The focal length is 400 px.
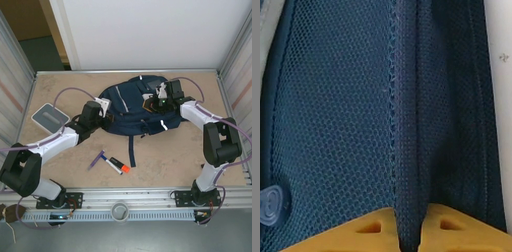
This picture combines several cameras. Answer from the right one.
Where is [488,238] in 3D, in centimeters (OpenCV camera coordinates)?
(1.9, 2.1, 7.6)

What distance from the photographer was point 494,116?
10.9 cm

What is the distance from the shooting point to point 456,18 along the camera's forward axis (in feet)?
0.359

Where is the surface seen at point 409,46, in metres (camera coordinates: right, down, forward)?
(0.006, -0.019, 0.092)

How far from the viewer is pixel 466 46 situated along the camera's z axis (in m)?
0.110

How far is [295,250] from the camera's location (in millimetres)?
74

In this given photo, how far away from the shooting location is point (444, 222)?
8.4 cm

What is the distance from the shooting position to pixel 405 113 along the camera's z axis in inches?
3.57

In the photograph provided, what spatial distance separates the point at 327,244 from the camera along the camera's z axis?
7.6 centimetres

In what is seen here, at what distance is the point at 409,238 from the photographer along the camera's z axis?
0.259 ft

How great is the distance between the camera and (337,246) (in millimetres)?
76
